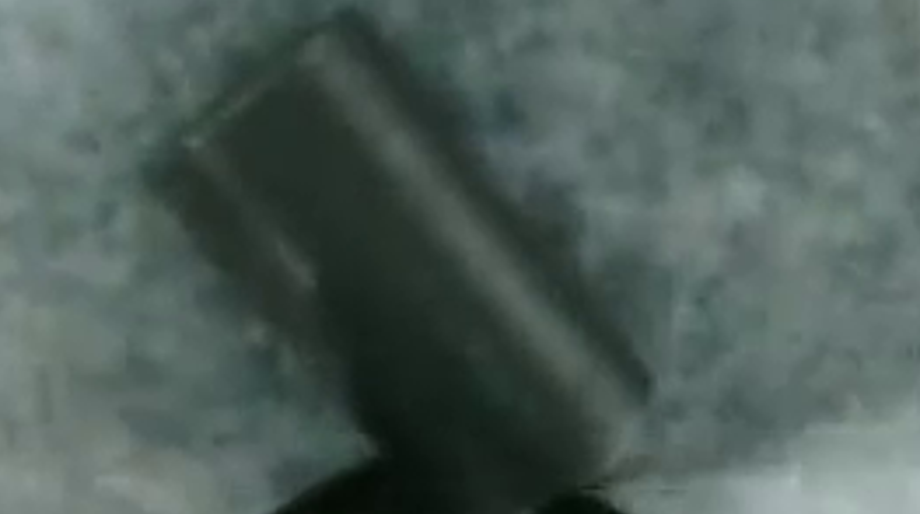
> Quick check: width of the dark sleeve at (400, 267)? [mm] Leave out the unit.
17
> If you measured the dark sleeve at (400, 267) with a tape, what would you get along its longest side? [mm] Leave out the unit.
35
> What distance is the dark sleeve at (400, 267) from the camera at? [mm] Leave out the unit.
106
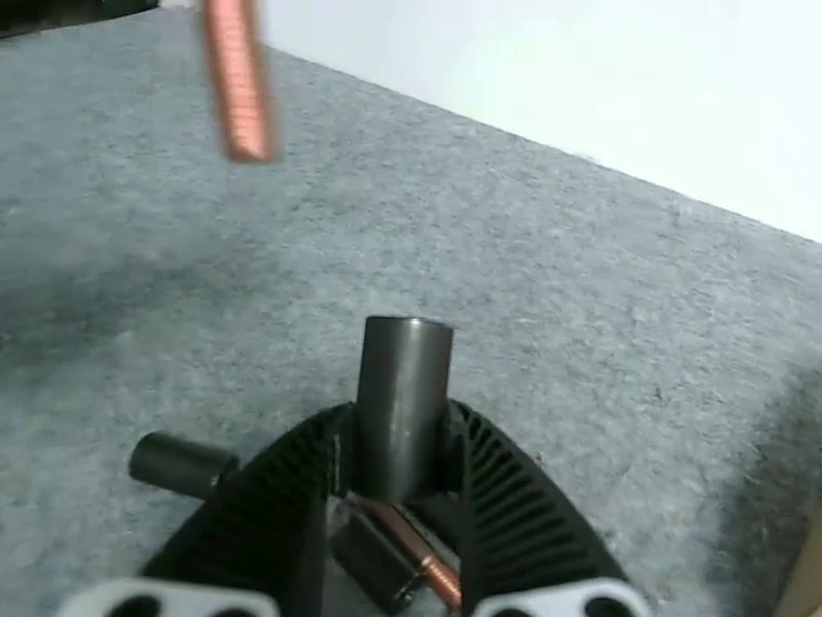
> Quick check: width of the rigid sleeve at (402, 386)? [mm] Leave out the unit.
19
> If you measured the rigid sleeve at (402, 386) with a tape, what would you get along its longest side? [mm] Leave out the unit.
38
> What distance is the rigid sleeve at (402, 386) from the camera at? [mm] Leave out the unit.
122
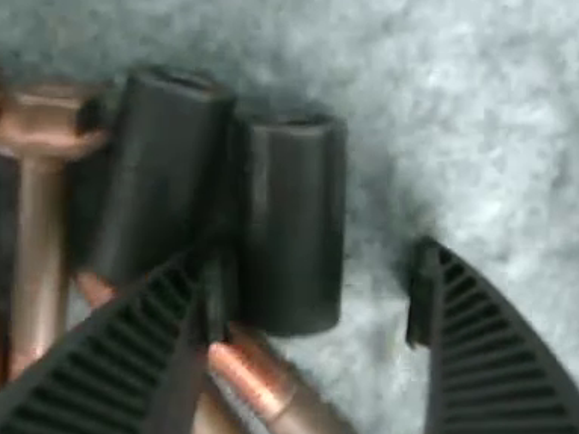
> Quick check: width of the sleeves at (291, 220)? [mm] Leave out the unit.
17
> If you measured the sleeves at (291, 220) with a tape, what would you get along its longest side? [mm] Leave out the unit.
38
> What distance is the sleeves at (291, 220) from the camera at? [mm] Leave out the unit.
107
